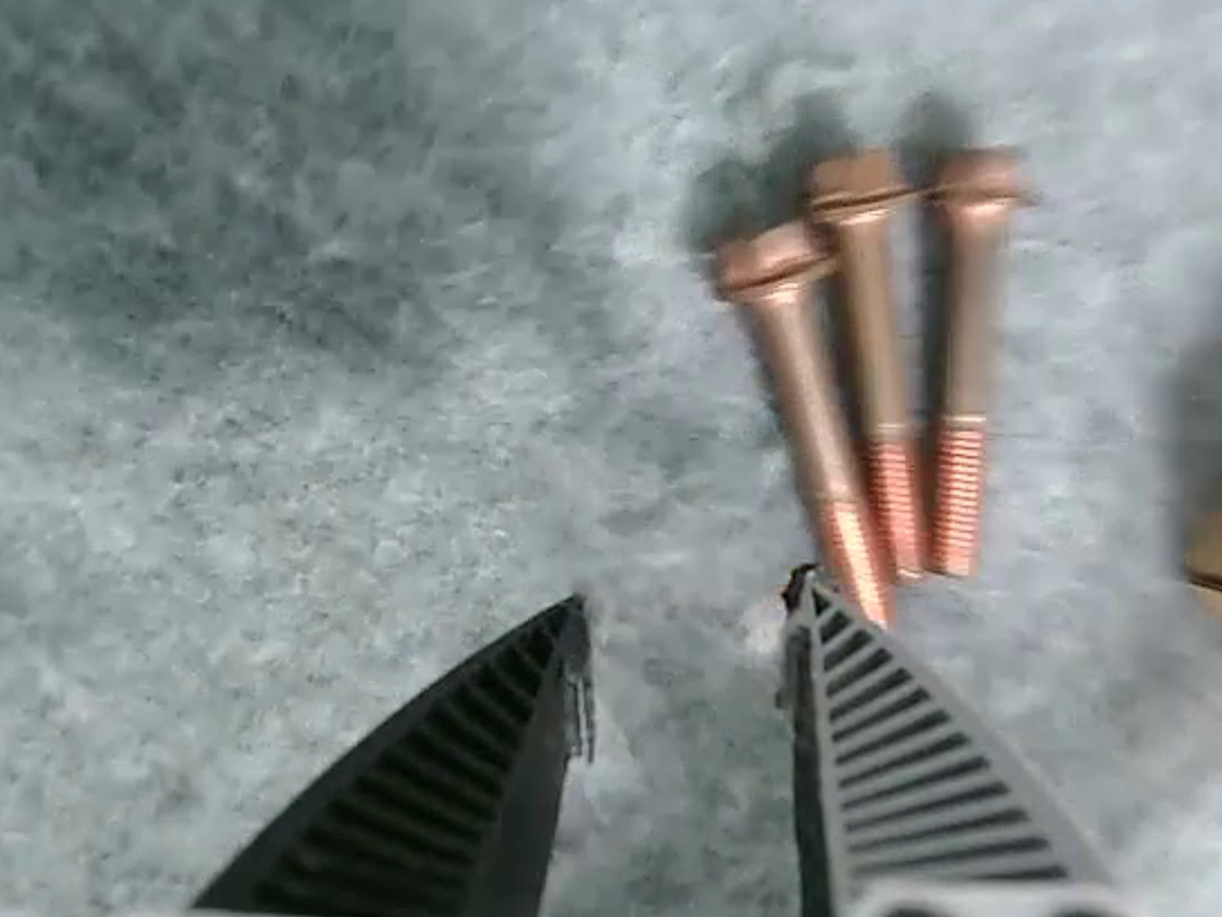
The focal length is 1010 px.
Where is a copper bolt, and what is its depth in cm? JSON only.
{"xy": [771, 273], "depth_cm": 15.9}
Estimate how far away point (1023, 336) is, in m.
0.193
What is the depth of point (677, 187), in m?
0.167
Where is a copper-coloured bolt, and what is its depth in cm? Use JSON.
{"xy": [856, 189], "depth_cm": 16.3}
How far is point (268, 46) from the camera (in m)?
0.145
